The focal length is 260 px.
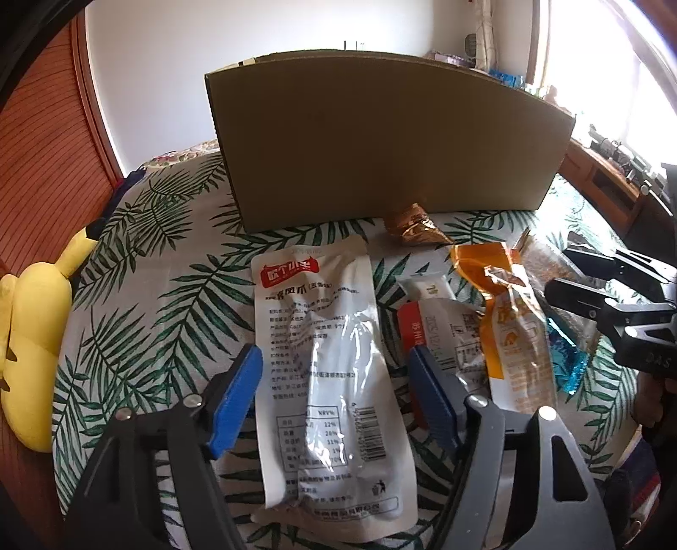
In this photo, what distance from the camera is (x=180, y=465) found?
44mm

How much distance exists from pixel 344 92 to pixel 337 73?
12 mm

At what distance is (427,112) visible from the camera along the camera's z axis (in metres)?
0.13

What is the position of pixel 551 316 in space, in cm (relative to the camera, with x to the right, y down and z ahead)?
(13.6, 2.3, 12.1)

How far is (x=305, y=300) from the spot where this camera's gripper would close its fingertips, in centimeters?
3.2

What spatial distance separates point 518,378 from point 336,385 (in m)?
0.09

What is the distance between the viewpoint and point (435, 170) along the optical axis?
0.548 feet

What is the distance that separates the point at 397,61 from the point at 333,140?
63 millimetres

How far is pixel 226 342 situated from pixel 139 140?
84.04 inches

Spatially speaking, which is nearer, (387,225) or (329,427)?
(329,427)

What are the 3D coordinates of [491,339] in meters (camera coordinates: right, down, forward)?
(0.074, 0.028, 0.106)

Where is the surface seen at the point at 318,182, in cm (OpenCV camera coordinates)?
(-1.2, -6.4, 16.2)

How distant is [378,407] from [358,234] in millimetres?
123

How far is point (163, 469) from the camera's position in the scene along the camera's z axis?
0.08 meters

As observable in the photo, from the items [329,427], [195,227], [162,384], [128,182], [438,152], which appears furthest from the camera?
[128,182]

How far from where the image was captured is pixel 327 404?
0.322 ft

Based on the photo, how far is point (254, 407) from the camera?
0.11m

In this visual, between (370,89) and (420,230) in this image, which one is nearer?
(370,89)

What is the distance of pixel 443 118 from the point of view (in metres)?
0.13

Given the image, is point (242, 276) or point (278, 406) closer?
point (278, 406)

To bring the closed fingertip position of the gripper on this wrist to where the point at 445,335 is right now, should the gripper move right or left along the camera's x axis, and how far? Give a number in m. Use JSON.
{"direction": "right", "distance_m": 0.054}

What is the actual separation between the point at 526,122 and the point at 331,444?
0.24 meters

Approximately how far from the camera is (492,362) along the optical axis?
101mm

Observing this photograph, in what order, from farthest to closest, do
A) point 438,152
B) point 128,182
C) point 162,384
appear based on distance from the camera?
point 128,182, point 438,152, point 162,384

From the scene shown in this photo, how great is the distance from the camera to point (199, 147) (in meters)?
0.93

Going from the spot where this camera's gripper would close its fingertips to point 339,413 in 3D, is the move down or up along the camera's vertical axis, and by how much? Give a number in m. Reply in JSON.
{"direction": "down", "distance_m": 0.020}

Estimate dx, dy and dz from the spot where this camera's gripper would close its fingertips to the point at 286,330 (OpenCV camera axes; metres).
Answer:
(-0.026, -0.008, 0.004)
